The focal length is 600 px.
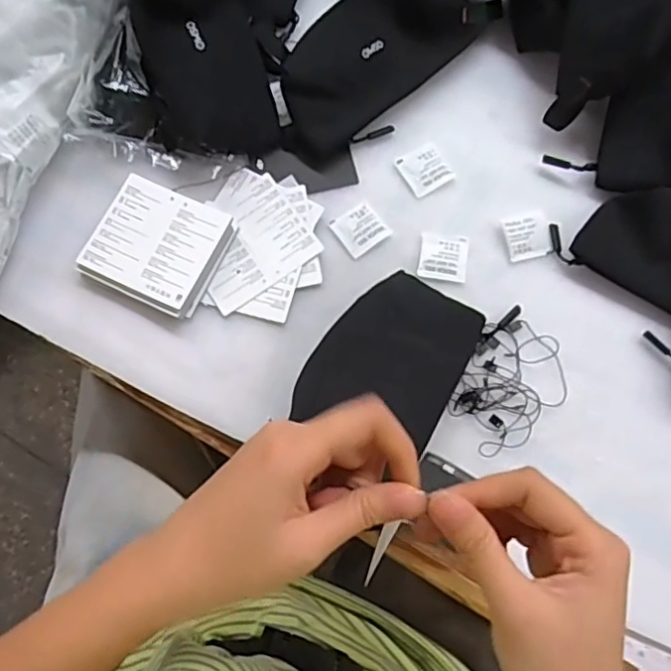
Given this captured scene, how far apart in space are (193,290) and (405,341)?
7.02 inches

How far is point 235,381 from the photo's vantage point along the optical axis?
484 millimetres

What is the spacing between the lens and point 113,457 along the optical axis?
21.45 inches

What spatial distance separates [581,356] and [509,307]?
0.07 m

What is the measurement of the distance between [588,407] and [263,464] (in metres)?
0.31

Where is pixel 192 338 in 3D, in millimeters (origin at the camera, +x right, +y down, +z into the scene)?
(-116, 3, 490)

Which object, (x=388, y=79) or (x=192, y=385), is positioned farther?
(x=388, y=79)

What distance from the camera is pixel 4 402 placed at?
1249 millimetres

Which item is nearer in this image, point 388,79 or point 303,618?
point 303,618

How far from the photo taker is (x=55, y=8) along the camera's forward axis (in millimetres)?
504

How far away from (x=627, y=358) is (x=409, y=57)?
31.9 cm

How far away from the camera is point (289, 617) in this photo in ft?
1.33

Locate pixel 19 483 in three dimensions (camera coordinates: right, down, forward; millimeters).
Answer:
(-629, 295, 1204)

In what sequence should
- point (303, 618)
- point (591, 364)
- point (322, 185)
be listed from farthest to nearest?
1. point (322, 185)
2. point (591, 364)
3. point (303, 618)

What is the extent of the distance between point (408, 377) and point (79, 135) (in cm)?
35.2

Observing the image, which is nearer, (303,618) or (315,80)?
(303,618)

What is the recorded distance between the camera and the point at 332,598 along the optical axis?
1.576 feet

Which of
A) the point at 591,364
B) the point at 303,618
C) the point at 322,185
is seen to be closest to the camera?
the point at 303,618

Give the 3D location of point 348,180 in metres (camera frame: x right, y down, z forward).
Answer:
(0.012, -0.135, 0.527)

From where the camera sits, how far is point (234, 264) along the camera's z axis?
505mm

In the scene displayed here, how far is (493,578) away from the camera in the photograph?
0.25m

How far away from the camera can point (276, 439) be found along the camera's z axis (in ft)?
0.84

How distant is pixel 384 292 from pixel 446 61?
0.804ft
